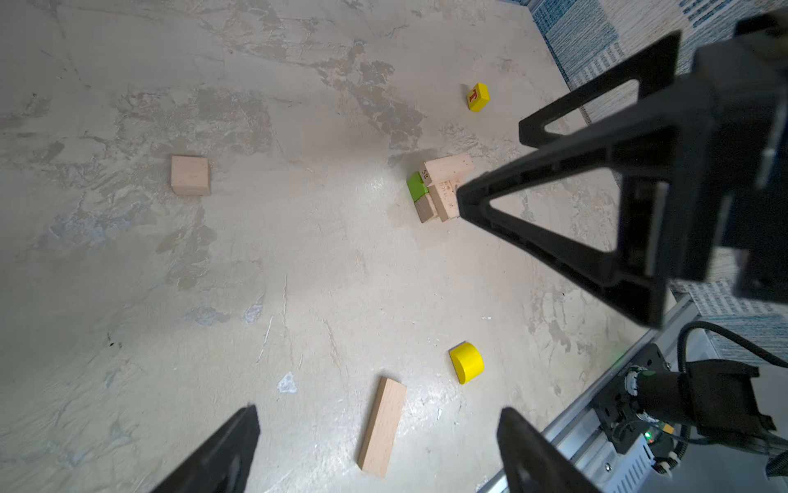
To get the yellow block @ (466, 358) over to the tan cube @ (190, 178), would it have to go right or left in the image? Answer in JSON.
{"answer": "left"}

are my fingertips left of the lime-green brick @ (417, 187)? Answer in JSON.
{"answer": true}

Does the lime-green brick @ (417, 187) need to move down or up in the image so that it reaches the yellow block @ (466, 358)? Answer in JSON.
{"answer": "down"}

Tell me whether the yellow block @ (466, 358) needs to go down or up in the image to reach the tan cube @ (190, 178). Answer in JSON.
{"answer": "up"}

